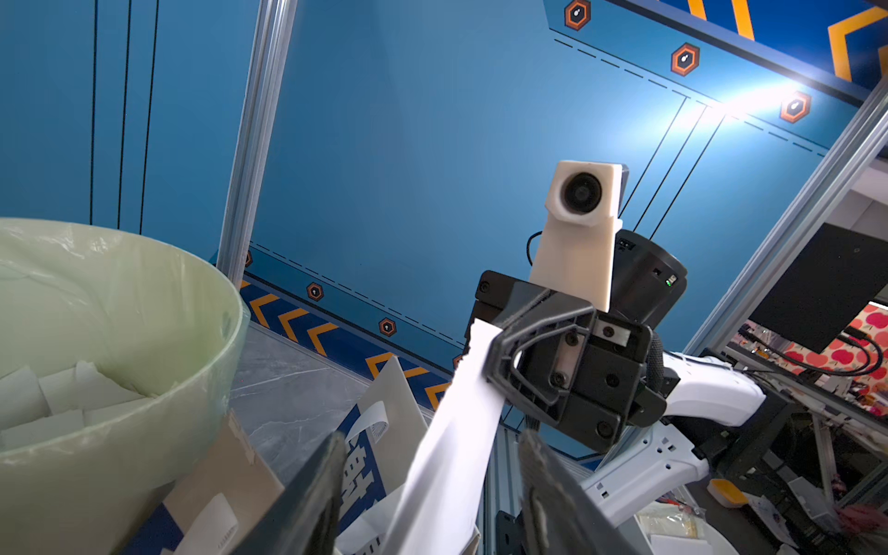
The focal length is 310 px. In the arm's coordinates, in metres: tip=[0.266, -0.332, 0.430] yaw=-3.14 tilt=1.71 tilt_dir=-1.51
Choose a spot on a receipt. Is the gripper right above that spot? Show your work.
Receipt: pixel (457, 433)
Where the gripper would land: (417, 484)
Offset right in the picture ≈ 0.012 m
Offset up in the picture ≈ 0.017 m
Picture right, in the arm's axes = (cos(yaw), sin(yaw)) = (cos(-3.14), sin(-3.14)) = (-1.000, -0.002)
Picture up, in the arm's axes = (-sin(yaw), cos(yaw)) = (0.002, -1.000)
Move = offset right · picture right + offset up · picture up = 0.012 · (-1.000, -0.002) + 0.017 · (0.002, -1.000) = (-0.012, -0.017) m
Goal = tip + move = (0.266, -0.332) + (-0.012, -0.017) = (0.254, -0.349) m
Distance to move = √((-0.012)² + (-0.017)²) = 0.021 m
Lined up (within 0.02 m)? 0.021 ≥ 0.02, so no
